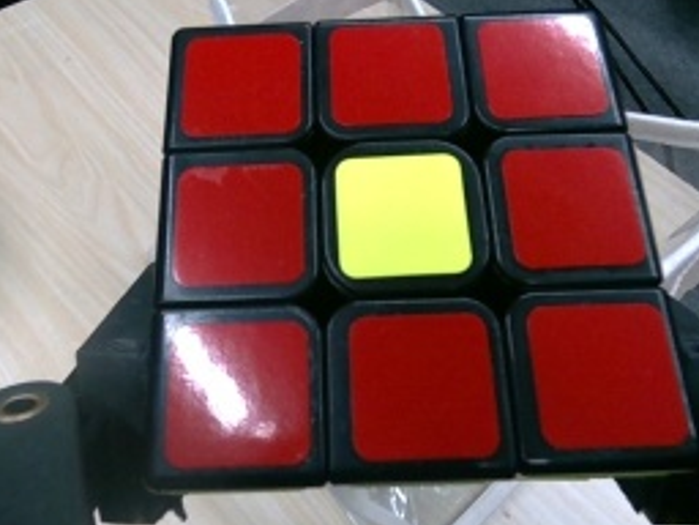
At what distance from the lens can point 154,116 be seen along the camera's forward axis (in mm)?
448

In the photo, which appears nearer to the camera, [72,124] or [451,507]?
[451,507]

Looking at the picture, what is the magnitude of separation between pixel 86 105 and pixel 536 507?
41.5cm

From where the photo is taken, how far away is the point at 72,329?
1.166 ft

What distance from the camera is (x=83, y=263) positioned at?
1.243 ft

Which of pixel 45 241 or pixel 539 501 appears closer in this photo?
pixel 539 501

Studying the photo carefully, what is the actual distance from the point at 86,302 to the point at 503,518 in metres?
0.276

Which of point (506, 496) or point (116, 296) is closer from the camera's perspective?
point (506, 496)

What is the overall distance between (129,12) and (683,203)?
19.05 inches

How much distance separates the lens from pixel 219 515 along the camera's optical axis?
31.2cm

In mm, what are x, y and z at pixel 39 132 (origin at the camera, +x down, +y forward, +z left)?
(-96, 429, 230)

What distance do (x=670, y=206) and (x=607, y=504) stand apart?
0.784ft

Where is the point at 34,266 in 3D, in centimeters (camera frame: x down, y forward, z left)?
(0.3, 37.5, 20.3)

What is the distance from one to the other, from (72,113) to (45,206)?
8.7 cm

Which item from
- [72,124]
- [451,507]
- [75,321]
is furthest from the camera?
[72,124]

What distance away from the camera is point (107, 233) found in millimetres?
391

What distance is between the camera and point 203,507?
1.027 ft

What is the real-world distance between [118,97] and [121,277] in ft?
0.535

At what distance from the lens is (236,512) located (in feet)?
1.029

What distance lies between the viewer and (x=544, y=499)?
33.5 centimetres

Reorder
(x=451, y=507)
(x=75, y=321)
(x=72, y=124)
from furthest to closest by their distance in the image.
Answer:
1. (x=72, y=124)
2. (x=75, y=321)
3. (x=451, y=507)

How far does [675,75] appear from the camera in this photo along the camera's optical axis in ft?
5.250

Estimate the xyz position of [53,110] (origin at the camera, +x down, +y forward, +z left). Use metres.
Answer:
(-0.116, 0.442, 0.226)
